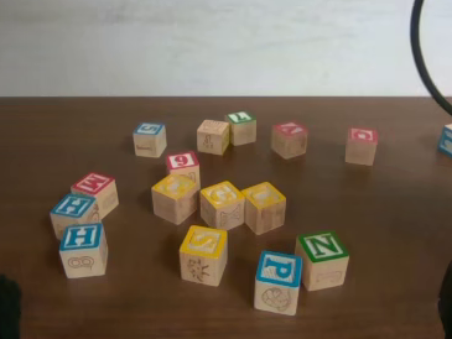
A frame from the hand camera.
Find the distance between the blue-faced cube at 83,243 and the camera. (Unit: cm) Format: JSON
Answer:
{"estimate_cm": 30.6}
how far from the stray cube at 279,275 are the gripper tips right now
(Unit: cm) Format: JSON
Answer:
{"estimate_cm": 19.5}
How far apart sideways are the gripper tips and the blue-faced cube at 83,243, and in what direction in cm? Format: JSON Use signs: + is left.
Answer:
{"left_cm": 10.2}
